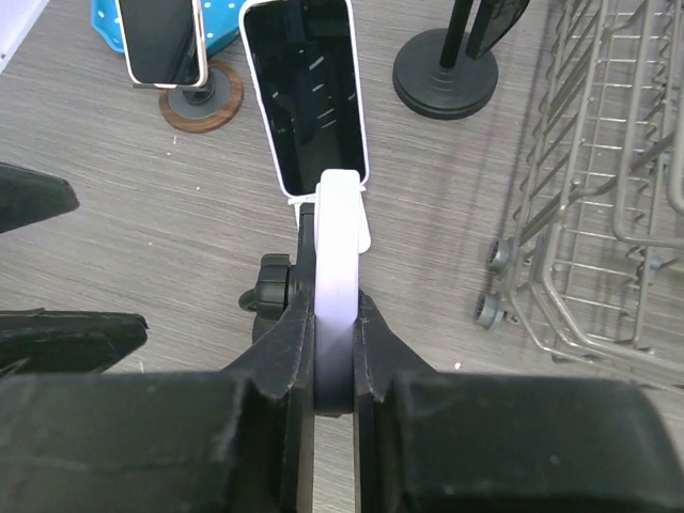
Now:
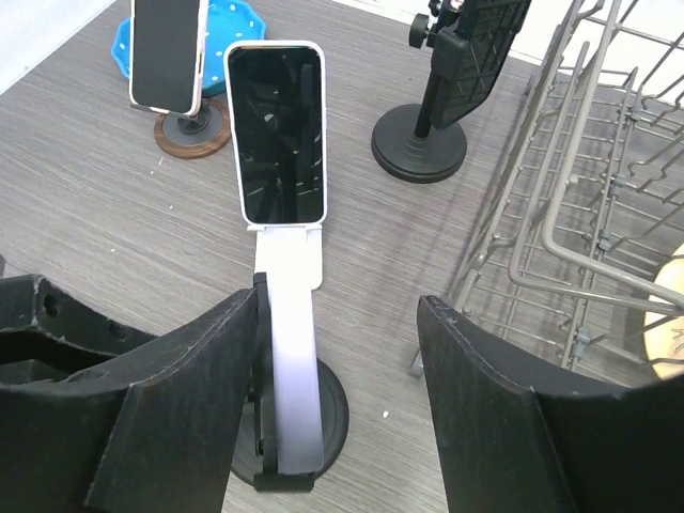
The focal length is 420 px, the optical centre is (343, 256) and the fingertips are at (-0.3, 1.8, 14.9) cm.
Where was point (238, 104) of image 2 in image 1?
[260, 67]
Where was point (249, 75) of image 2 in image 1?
[267, 33]
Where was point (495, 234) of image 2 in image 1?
[574, 180]
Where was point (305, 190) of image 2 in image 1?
[343, 152]
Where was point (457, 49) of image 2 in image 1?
out of view
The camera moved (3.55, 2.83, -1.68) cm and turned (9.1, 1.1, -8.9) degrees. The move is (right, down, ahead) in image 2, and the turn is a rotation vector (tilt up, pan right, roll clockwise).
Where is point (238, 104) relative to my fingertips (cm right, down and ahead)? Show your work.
Same point in image 1: (260, 67)
Lens distortion: small
Without the rotation = (260, 67) rotated by (-9.1, -1.1, 8.9) degrees = (280, 131)
Disparity in x = 280 − 238 = 42 px
Pixels from centre = 280 − 343 = -63 px
Depth = (focal length × move right − pixels from centre × move ahead) / disparity = (420 × 3.55 − (-63) × (-1.68)) / 42 = (1491 − 105.84) / 42 = 1385.16 / 42 = 33.0 cm
Right of the camera = (x − centre x) × depth / focal length = (238 − 343) × 33.0 / 420 = -8.2 cm
Down from the camera = (y − centre y) × depth / focal length = (104 − 256) × 33.0 / 420 = -11.9 cm
From the fingertips = (right, down, depth) − fingertips = (-8.2, -11.9, 33.0) − (-0.3, 1.8, 14.9) = (-7.9, -13.7, 18.1) cm
Between the fingers? no
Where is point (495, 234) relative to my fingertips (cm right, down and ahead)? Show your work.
Same point in image 1: (574, 180)
Lens distortion: small
Without the rotation = (574, 180) rotated by (-9.1, -1.1, 8.9) degrees = (565, 283)
Disparity in x = 565 − 495 = 70 px
Pixels from centre = 565 − 343 = 222 px
Depth = (focal length × move right − pixels from centre × move ahead) / disparity = (420 × 3.55 − 222 × (-1.68)) / 70 = (1491 − (-372.96)) / 70 = 1863.96 / 70 = 26.6 cm
Right of the camera = (x − centre x) × depth / focal length = (495 − 343) × 26.6 / 420 = 9.6 cm
Down from the camera = (y − centre y) × depth / focal length = (234 − 256) × 26.6 / 420 = -1.4 cm
From the fingertips = (right, down, depth) − fingertips = (9.6, -1.4, 26.6) − (-0.3, 1.8, 14.9) = (9.9, -3.2, 11.7) cm
Between the fingers? no
